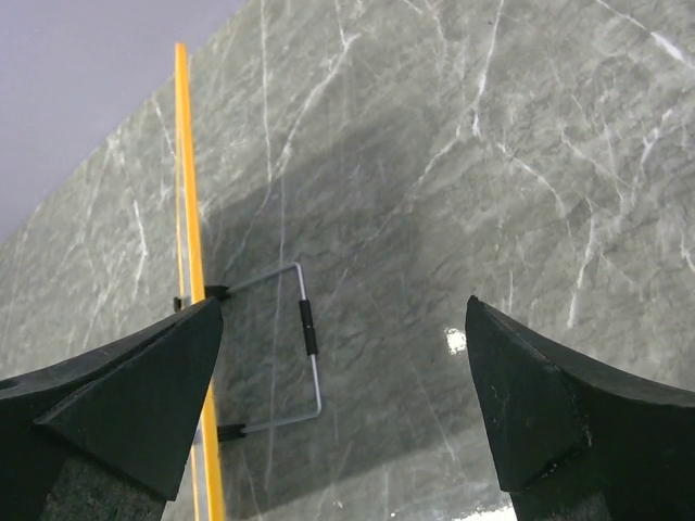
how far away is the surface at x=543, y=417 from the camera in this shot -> About 8.7 centimetres from the camera.
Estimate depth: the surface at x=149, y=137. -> Roughly 64.7 centimetres from the viewpoint.
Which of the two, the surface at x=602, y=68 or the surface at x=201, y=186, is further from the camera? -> The surface at x=201, y=186 is deeper.
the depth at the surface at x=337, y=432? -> Somewhere near 37.9 centimetres.
